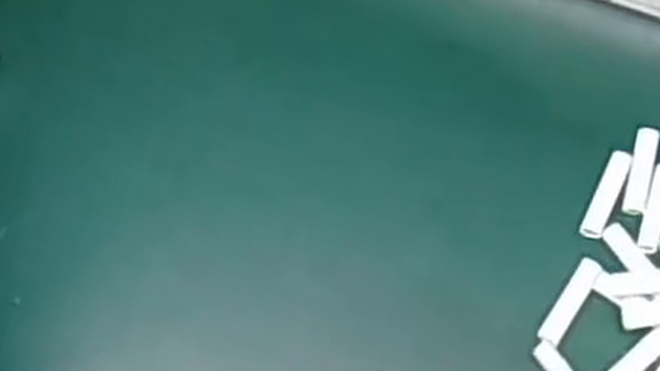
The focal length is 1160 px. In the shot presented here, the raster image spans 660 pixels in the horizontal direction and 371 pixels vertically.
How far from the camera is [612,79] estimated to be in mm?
293

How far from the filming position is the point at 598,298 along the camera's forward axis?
0.275 metres

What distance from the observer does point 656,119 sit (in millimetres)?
289

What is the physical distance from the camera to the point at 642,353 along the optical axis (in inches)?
10.59

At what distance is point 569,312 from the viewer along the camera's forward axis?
274mm

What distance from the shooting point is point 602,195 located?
0.284m

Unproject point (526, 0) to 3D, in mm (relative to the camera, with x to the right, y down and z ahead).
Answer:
(52, -49, 302)

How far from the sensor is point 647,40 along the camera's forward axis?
298 millimetres

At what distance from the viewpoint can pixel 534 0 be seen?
0.992 ft

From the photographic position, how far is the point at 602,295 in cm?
27.5
